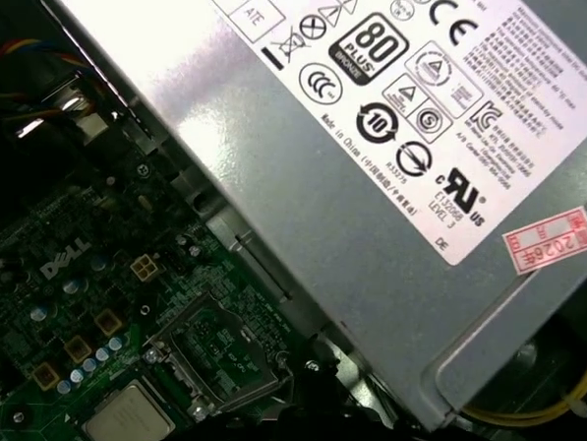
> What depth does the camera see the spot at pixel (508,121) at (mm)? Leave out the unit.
65
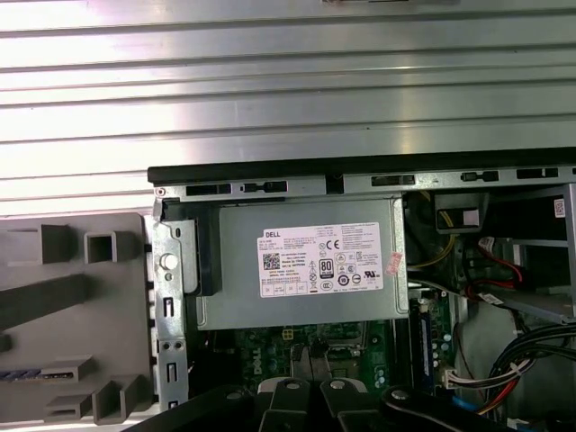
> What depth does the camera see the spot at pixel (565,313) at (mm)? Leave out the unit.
235
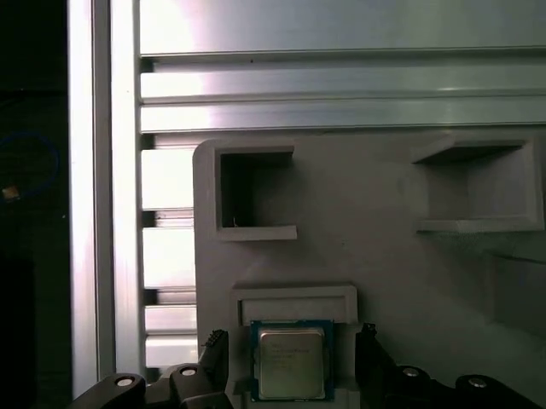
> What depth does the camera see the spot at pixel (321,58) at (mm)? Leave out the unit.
175
